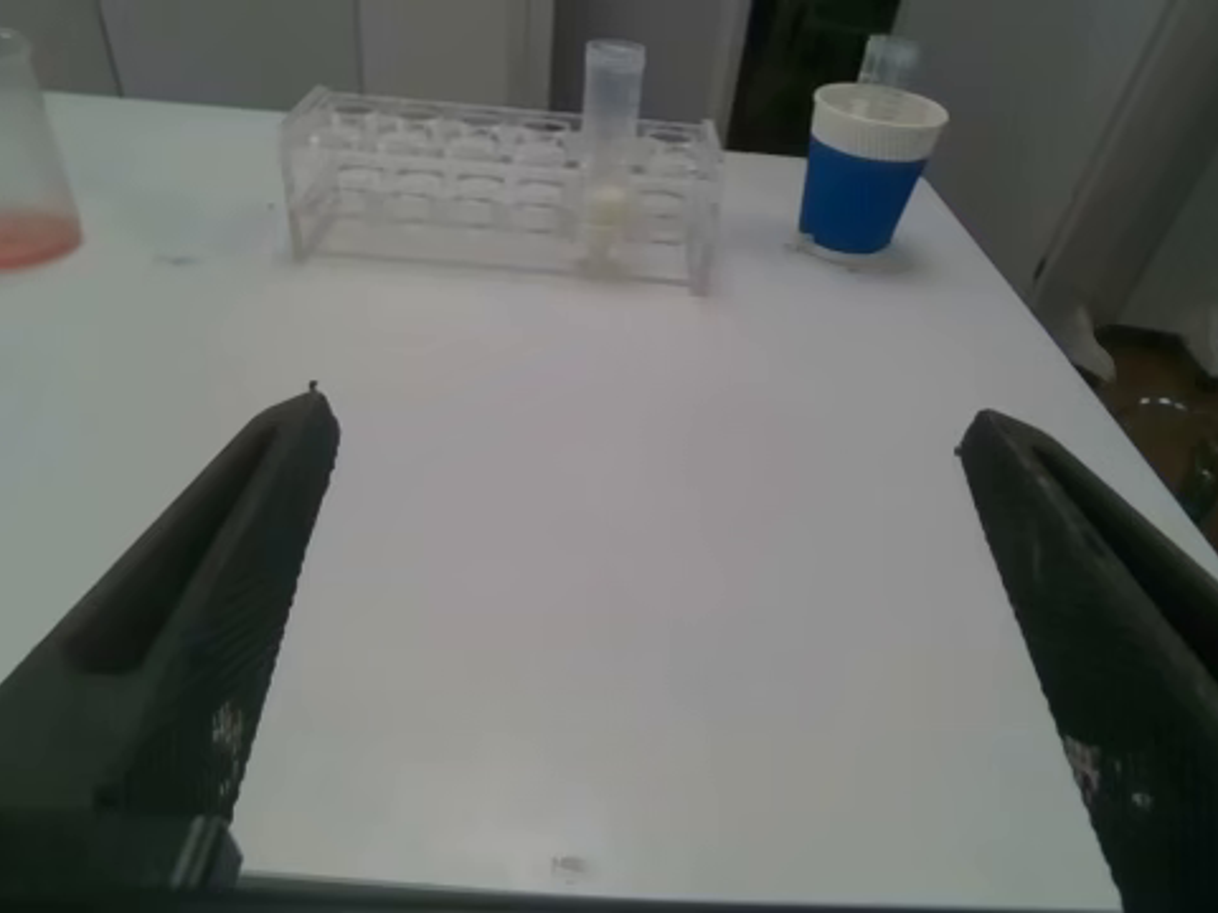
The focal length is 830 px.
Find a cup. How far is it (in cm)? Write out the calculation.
Pixel: (876, 123)
Endpoints: (862, 255), (884, 86)
Size in the image = sqrt((884 - 862)^2 + (255 - 86)^2) = 170 px
Actual size: about 9.9 cm
Depth = focal length * actual size / size in the image = 830 * 9.9 / 170 = 48.3 cm
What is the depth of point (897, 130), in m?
0.455
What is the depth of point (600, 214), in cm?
45.2
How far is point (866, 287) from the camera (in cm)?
49.5
